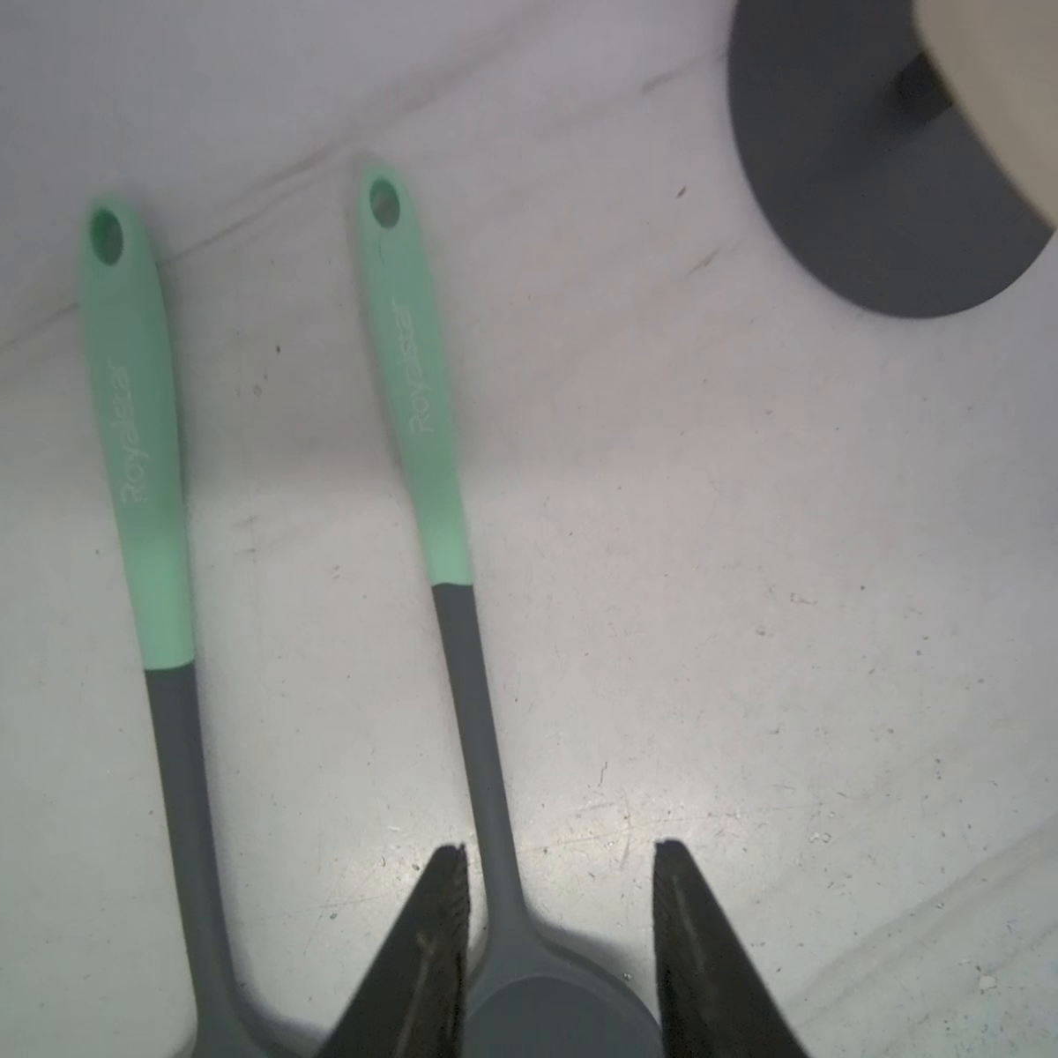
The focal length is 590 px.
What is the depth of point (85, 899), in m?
0.167
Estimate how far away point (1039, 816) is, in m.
0.240
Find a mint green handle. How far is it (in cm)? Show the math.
Location: (125, 324)
Edges: (100, 438), (177, 427)
Apparent size = sqrt((177 - 100)^2 + (438 - 427)^2) = 78 px
Real size ≈ 2.0 cm
Depth = focal length * real size / apparent size = 590 * 2.0 / 78 = 15.1 cm
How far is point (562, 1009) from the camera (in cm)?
18.6
